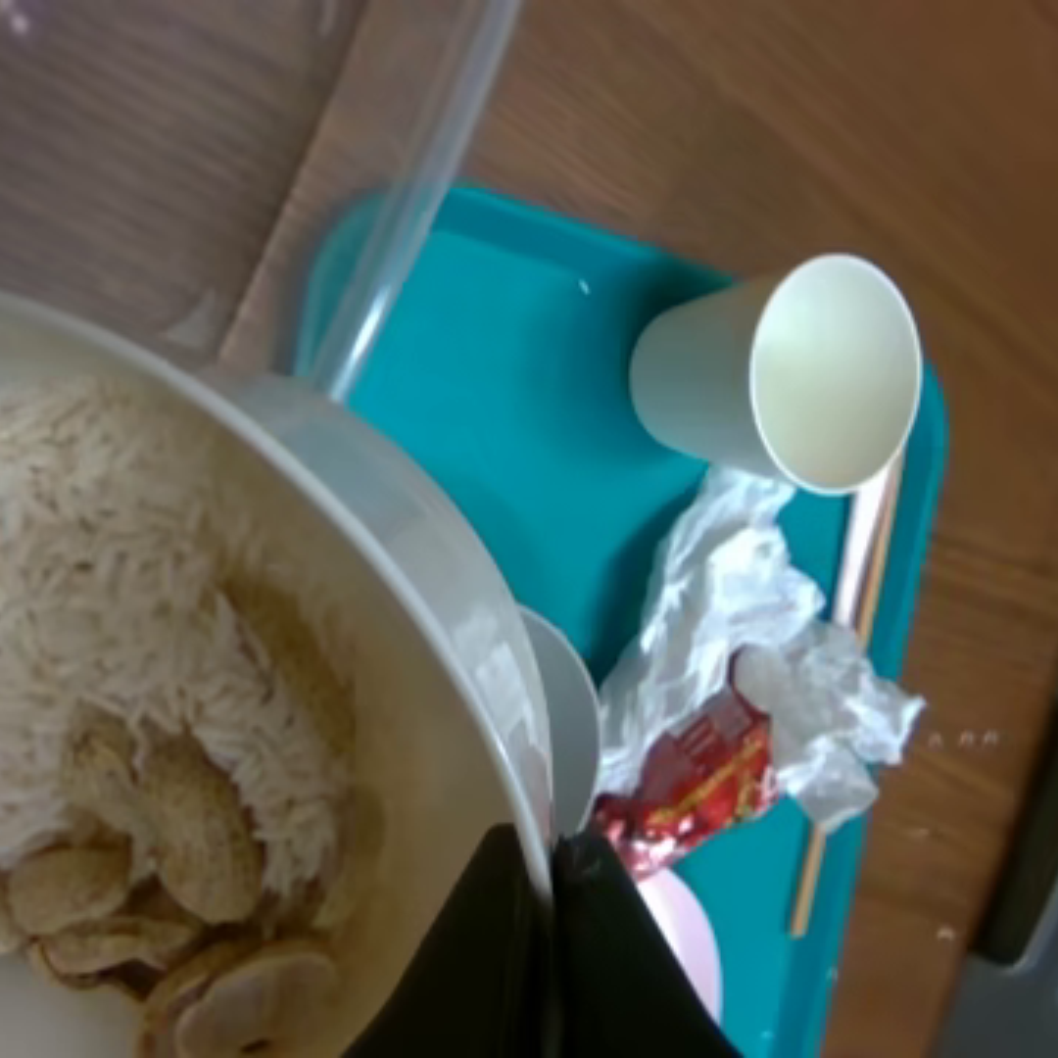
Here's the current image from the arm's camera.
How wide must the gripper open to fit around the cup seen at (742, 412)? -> It's about 9.8 cm across.
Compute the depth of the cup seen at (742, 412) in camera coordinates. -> The depth is 30.6 cm.
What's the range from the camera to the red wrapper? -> The depth is 35.0 cm.
